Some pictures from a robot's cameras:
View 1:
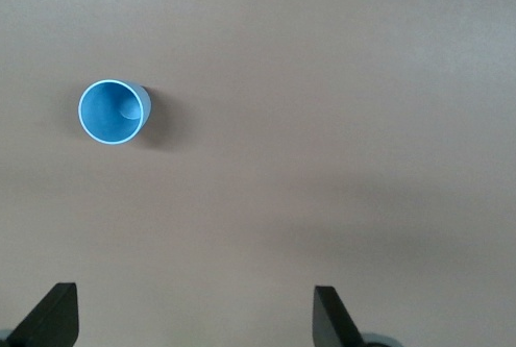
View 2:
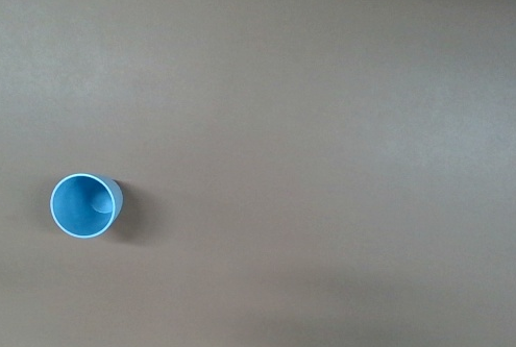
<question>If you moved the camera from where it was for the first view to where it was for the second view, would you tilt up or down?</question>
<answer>Up</answer>
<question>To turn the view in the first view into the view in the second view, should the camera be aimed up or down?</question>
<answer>Up</answer>
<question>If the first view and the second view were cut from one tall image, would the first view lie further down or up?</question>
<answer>Down</answer>
